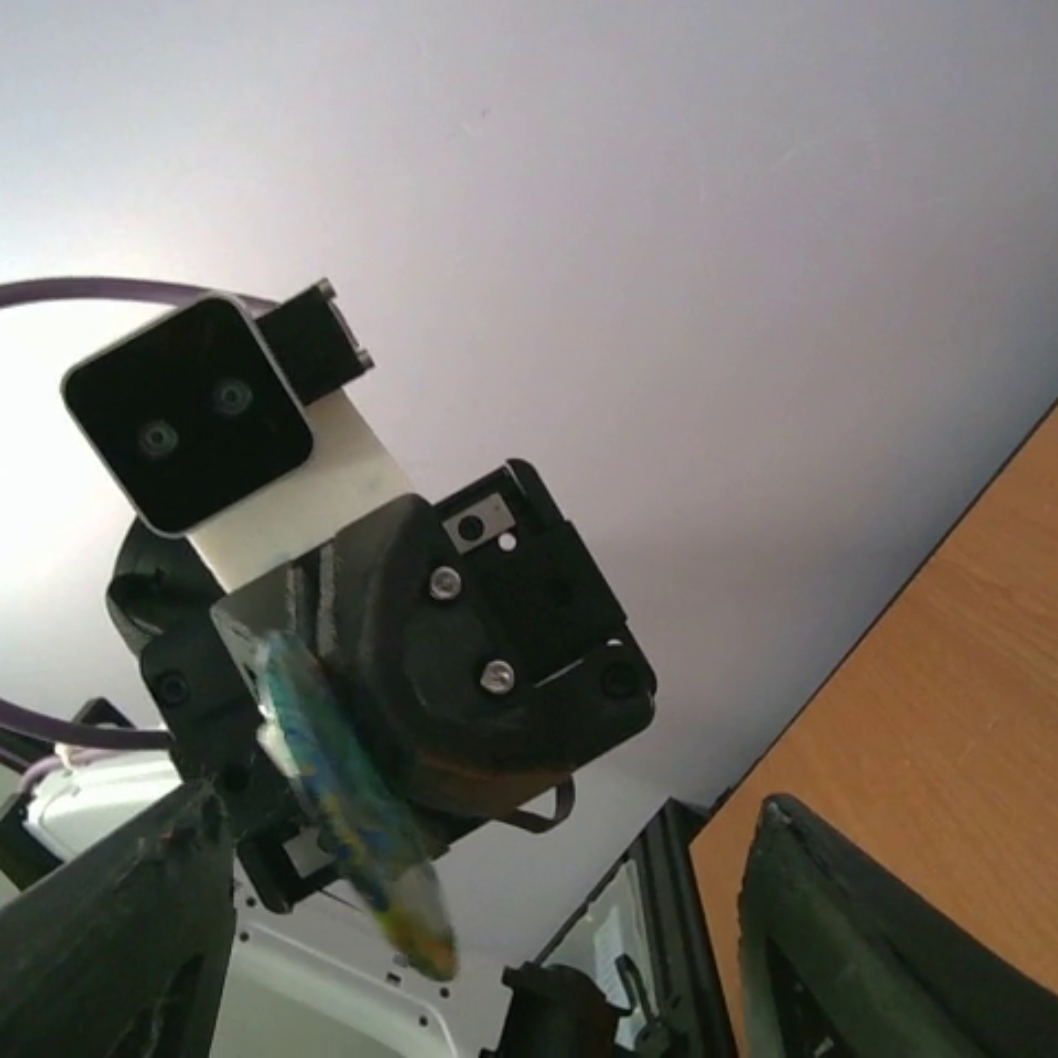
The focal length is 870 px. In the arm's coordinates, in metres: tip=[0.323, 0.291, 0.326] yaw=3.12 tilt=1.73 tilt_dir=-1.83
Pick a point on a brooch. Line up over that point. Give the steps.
Brooch: at (338, 774)
Going straight down, the gripper lands: right of the image
Offset right in the image ~ -0.009 m
Offset up in the image ~ 0.010 m
Image right, in the arm's axes = (cos(yaw), sin(yaw)) = (cos(3.12), sin(3.12)) = (-1.000, 0.022)
Image up, in the arm's axes = (-sin(yaw), cos(yaw)) = (-0.022, -1.000)
Move = offset right * image right + offset up * image up = -0.009 * (-1.000, 0.022) + 0.010 * (-0.022, -1.000) = (0.009, -0.010) m
New position = tip + move = (0.323, 0.291) + (0.009, -0.010) = (0.332, 0.281) m
Length of the move = sqrt(0.009**2 + (-0.010)**2) = 0.013 m
Lined up already (within 0.02 m)? 0.013 < 0.02, so yes
